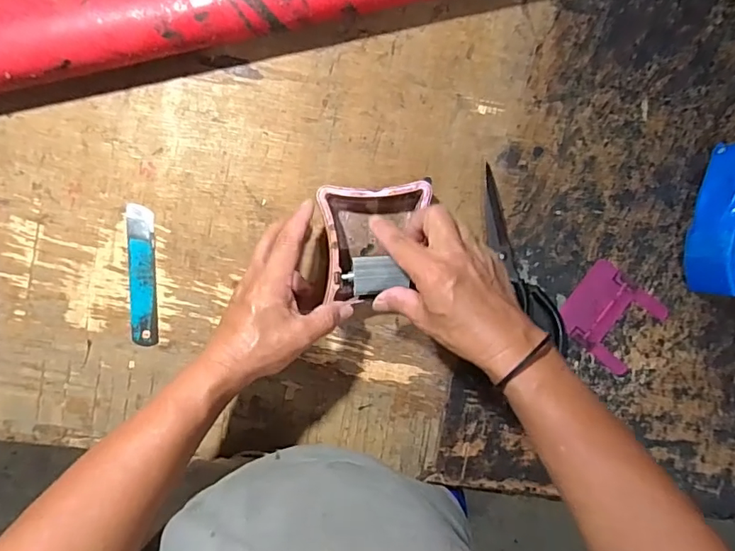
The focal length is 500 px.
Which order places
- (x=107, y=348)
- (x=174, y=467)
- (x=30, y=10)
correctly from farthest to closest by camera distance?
1. (x=107, y=348)
2. (x=30, y=10)
3. (x=174, y=467)

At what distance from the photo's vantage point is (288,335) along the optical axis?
0.398 metres

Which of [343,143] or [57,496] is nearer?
[57,496]

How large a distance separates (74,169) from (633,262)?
0.550m

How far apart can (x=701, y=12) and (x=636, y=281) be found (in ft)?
0.897

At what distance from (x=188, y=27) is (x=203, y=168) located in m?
0.117

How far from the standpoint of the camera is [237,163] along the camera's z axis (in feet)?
1.543

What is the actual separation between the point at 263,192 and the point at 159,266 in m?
0.120

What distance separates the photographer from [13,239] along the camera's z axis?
457mm

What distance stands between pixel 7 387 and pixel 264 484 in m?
0.292

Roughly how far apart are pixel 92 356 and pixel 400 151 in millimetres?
350

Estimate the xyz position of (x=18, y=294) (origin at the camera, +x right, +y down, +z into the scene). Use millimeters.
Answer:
(-320, 17, 462)

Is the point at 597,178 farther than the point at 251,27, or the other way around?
the point at 597,178

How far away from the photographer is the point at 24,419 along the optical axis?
47.0 centimetres

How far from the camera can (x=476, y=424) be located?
51.3cm

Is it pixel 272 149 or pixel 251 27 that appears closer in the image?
pixel 251 27

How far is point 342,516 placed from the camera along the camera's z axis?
302mm

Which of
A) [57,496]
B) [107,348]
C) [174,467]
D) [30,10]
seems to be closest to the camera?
[57,496]

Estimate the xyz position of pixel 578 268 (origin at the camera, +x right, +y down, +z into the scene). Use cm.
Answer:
(21.7, -0.7, 50.9)

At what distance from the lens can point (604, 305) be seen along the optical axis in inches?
20.13

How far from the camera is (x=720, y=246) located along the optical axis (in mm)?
466

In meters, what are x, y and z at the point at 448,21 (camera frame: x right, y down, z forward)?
(0.078, -0.244, 0.479)

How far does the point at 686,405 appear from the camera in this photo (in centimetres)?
53.0
